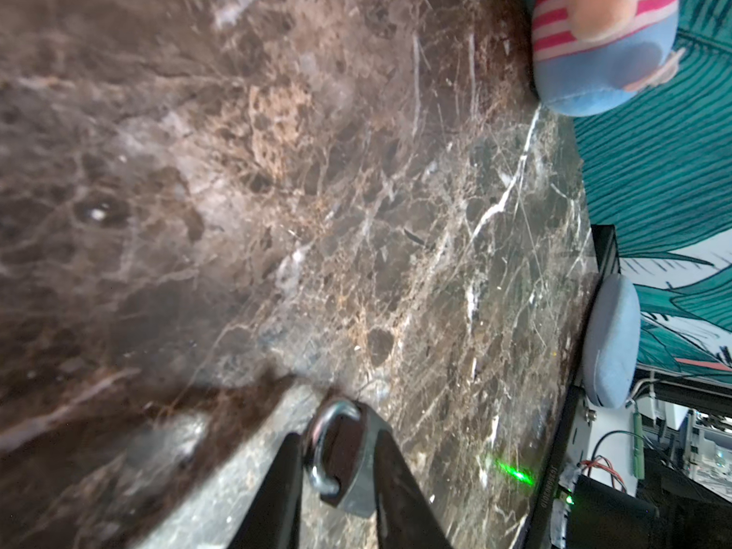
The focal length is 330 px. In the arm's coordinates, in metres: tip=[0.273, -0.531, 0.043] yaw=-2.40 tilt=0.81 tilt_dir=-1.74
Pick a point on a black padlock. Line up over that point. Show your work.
Black padlock: pixel (342, 431)
Where the gripper would land: (288, 421)
Offset right in the picture ≈ 0.017 m
Offset up in the picture ≈ -0.005 m
Picture right, in the arm's axes = (cos(yaw), sin(yaw)) = (cos(-2.40), sin(-2.40)) = (-0.737, -0.675)
Picture up, in the arm's axes = (-sin(yaw), cos(yaw)) = (0.675, -0.737)
Move = offset right × picture right + offset up × picture up = 0.017 × (-0.737, -0.675) + (-0.005) × (0.675, -0.737) = (-0.016, -0.008) m
Goal = tip + move = (0.273, -0.531) + (-0.016, -0.008) = (0.257, -0.539) m
Length of the move = √((-0.016)² + (-0.008)²) = 0.018 m
Lined up before the move (within 0.02 m)? 0.018 < 0.02, so yes
